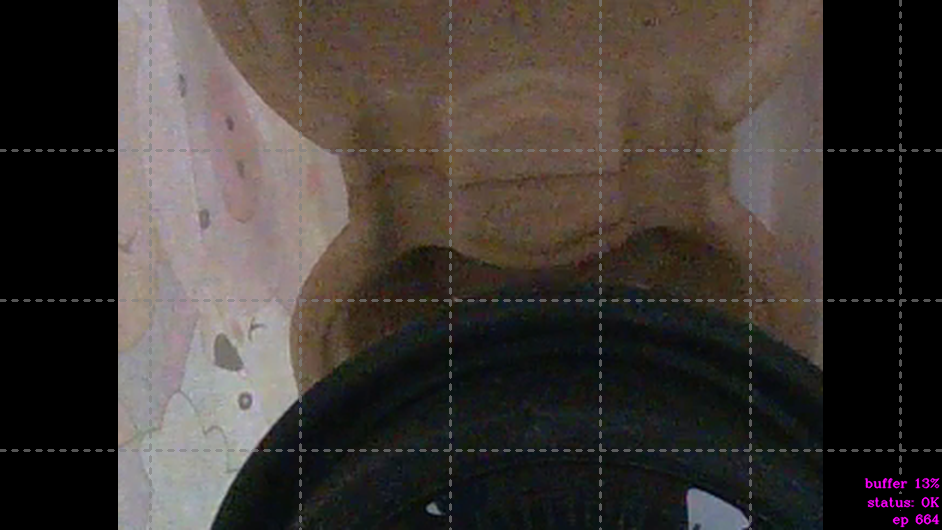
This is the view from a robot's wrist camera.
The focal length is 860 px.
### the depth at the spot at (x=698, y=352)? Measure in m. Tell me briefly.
Maybe 0.086 m.

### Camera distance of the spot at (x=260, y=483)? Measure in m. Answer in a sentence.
I'd say 0.092 m.

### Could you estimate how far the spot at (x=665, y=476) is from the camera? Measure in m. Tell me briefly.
0.072 m or so.

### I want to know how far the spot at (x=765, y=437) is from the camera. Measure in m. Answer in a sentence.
I'd estimate 0.078 m.

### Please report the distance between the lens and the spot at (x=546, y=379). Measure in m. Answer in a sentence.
The depth is 0.082 m.

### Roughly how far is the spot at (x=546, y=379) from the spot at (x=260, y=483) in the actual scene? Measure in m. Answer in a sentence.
That's roughly 0.034 m.

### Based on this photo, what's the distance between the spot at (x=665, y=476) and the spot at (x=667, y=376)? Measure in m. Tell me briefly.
Looks like 0.015 m.

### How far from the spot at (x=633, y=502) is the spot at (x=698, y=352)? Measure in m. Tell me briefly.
Just about 0.021 m.

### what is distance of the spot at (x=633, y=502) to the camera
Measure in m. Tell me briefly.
Maybe 0.072 m.

